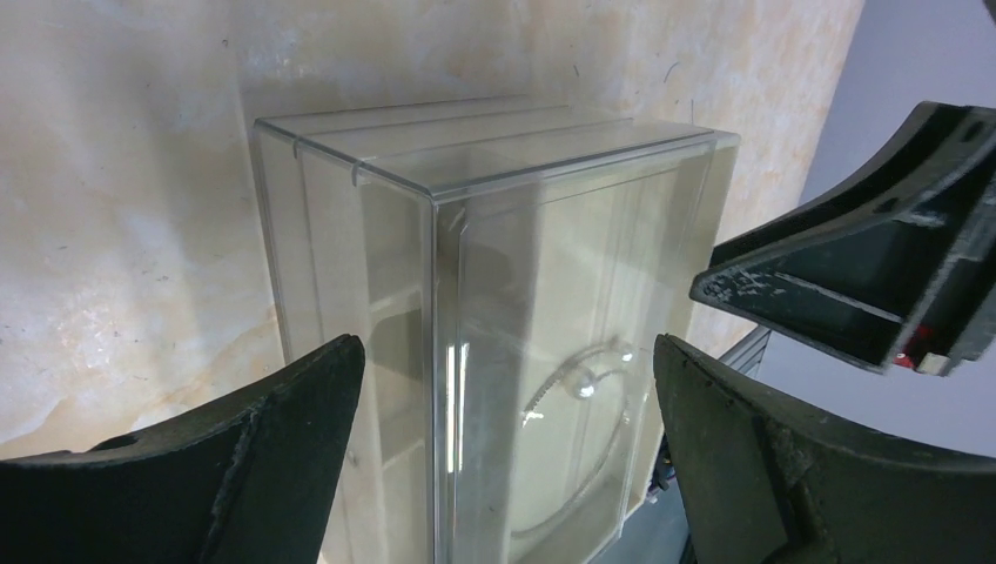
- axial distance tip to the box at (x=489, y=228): 0.6 inches.
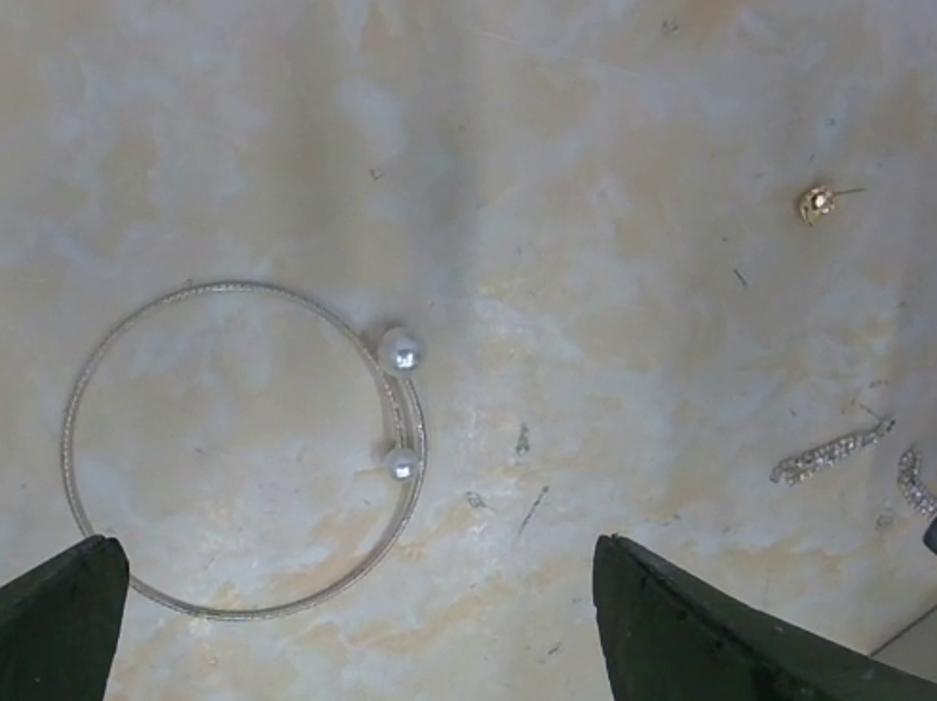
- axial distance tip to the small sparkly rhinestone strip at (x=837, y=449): 4.4 inches.
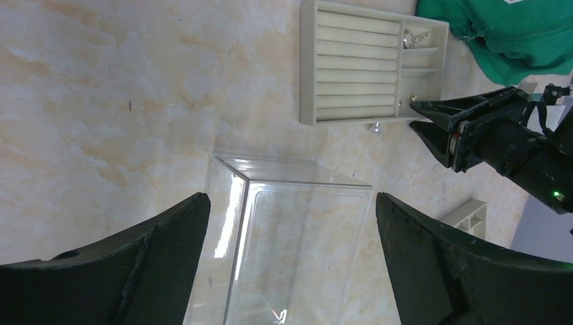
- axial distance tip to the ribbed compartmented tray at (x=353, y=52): 9.8 inches.
